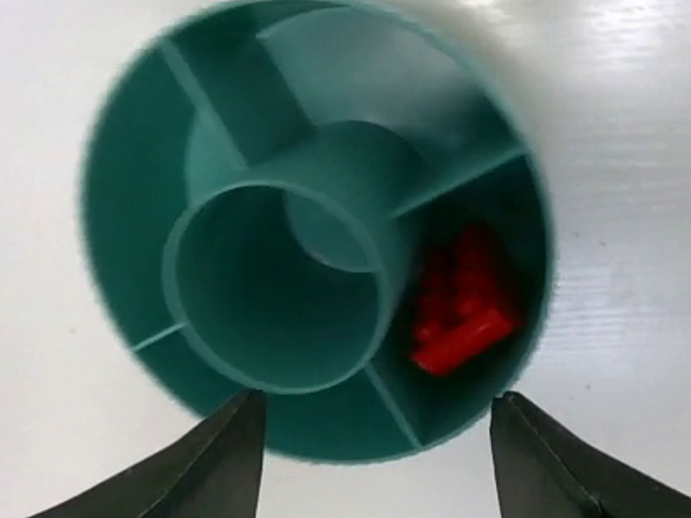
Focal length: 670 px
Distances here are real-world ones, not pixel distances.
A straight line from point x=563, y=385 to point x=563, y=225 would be 3 inches long.
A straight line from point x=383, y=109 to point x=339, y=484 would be 8 inches long.
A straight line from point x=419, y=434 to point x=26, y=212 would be 9 inches long.
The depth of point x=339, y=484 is 14 inches.
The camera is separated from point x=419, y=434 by 8 inches.
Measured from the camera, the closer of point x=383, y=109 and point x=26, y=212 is point x=383, y=109.
